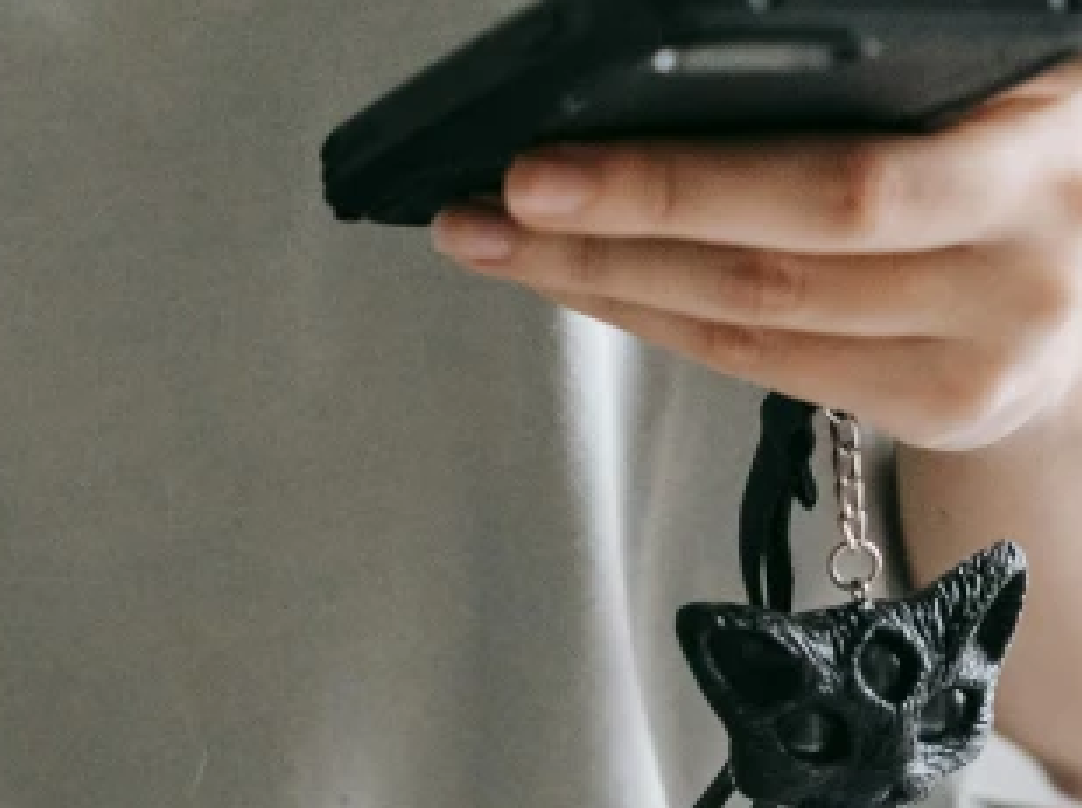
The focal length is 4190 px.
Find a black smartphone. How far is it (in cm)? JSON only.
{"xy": [737, 54], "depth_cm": 61.8}
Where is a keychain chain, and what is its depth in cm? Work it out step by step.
Location: (852, 536)
Opposite edges: (842, 410), (859, 599)
Size in the image = √((859 - 842)² + (599 - 410)²) = 190 px
True size ≈ 3.5 cm
Distance = focal length × true size / size in the image = 4190 × 3.5 / 190 = 77.2 cm
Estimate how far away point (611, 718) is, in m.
0.821
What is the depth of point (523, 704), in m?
0.823
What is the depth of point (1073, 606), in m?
0.854
